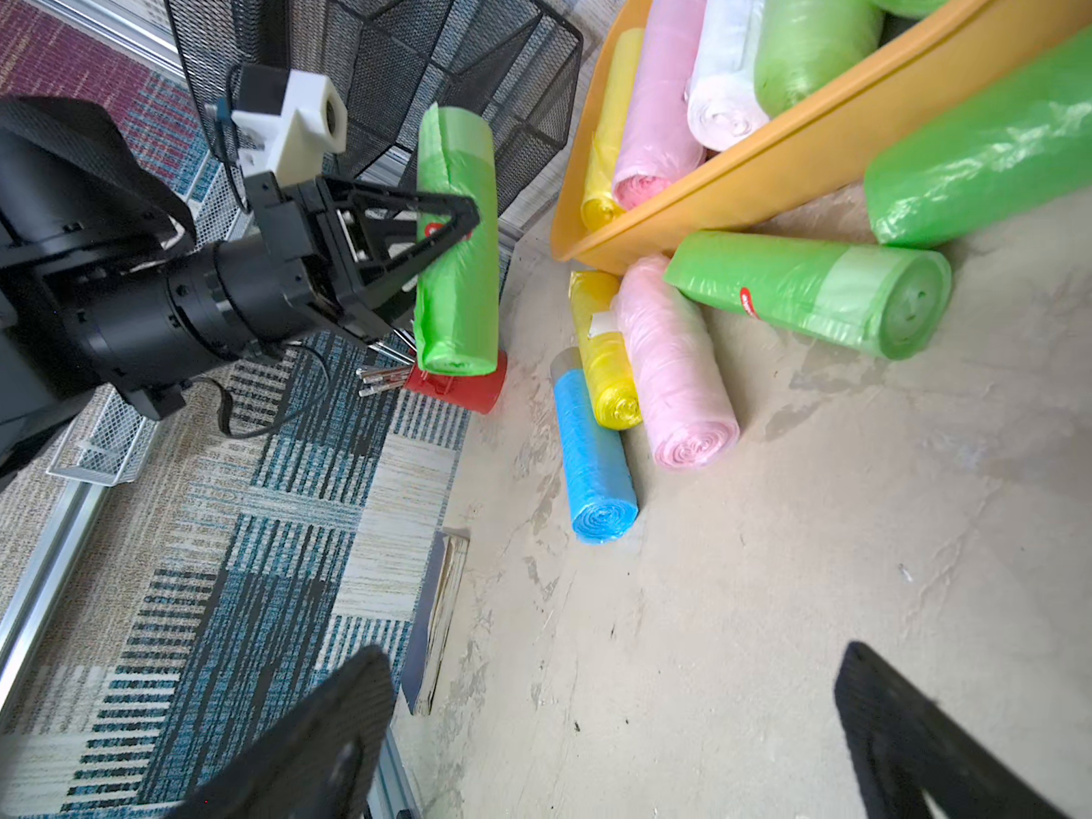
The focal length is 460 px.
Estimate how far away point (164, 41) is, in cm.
58.5
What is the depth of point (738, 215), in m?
0.28
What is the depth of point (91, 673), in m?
0.54
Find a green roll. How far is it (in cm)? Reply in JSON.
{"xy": [456, 312], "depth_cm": 26.6}
